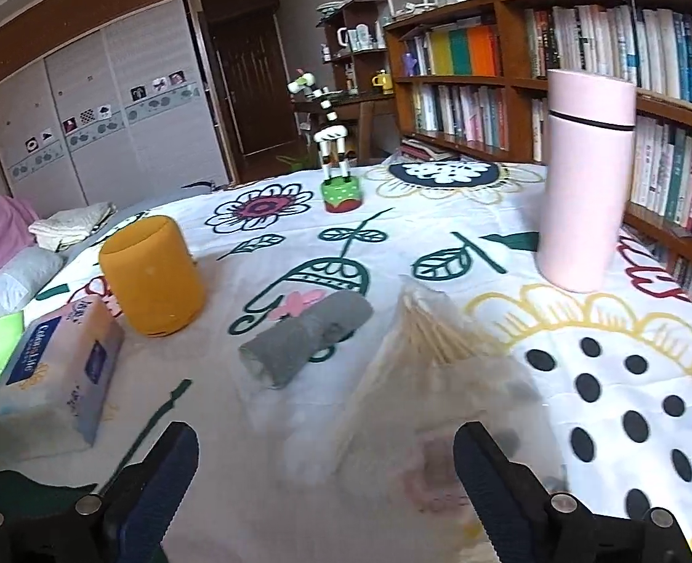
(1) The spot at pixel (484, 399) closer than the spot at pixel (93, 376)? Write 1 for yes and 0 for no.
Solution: 1
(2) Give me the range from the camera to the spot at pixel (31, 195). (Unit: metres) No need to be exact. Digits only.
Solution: 2.8
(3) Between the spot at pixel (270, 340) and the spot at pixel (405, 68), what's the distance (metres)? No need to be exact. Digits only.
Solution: 1.7
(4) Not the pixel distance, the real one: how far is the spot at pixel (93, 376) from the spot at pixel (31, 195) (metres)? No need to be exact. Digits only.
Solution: 4.0
